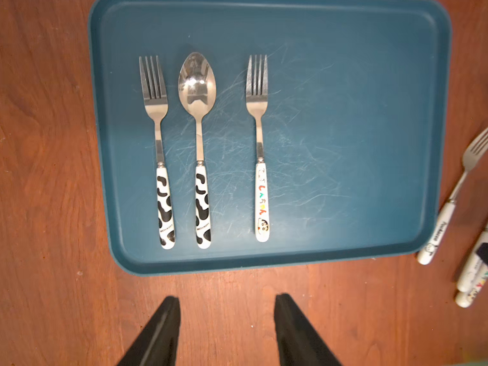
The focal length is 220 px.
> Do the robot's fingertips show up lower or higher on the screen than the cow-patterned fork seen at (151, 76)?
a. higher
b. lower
b.
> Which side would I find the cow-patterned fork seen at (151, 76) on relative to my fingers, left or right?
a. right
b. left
b.
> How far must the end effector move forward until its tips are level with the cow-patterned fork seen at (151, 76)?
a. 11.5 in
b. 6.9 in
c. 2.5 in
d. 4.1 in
b.
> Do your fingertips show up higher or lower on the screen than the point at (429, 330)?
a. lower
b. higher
b.
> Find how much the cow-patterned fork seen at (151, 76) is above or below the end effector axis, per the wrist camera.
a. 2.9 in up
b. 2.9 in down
a.
